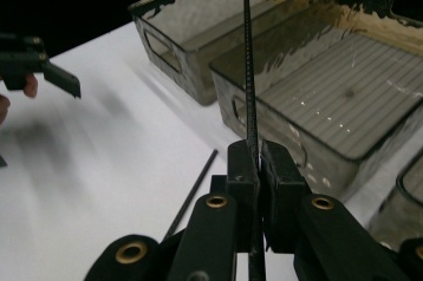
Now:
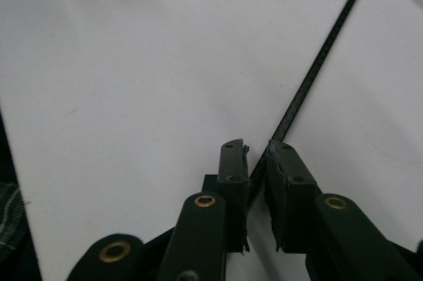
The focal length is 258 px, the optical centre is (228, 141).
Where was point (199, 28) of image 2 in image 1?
[110, 225]
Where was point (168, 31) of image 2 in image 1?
[91, 230]
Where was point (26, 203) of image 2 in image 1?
out of view
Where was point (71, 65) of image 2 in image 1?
[26, 269]
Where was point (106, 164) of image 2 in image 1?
out of view
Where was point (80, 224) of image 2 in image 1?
out of view
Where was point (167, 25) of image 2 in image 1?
[91, 225]
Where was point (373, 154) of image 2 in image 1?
out of view
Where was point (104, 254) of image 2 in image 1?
on the gripper
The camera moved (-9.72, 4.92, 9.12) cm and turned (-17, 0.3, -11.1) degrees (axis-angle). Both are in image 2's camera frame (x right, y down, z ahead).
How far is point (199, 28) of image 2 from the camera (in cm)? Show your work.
In image 1: (110, 225)
Lens distortion: small
Corrected for the turn = (110, 225) rotated by (17, -0.3, 11.1) degrees = (107, 123)
Parallax in y = 123 − 28 = 95 px
Pixels from centre = 123 − 141 = -18 px
Depth = (focal length × move down − pixels from centre × move ahead) ÷ parallax = (258 × 4.92 − (-18) × 9.12) ÷ 95 = (1269.36 − (-164.16)) ÷ 95 = 1433.52 ÷ 95 = 15.1 cm
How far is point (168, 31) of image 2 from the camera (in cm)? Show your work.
In image 1: (91, 230)
Lens distortion: small
Corrected for the turn = (91, 230) rotated by (17, -0.3, 11.1) degrees = (88, 124)
Parallax in y = 124 − 31 = 93 px
Pixels from centre = 124 − 141 = -17 px
Depth = (focal length × move down − pixels from centre × move ahead) ÷ parallax = (258 × 4.92 − (-17) × 9.12) ÷ 93 = (1269.36 − (-155.04)) ÷ 93 = 1424.4 ÷ 93 = 15.3 cm
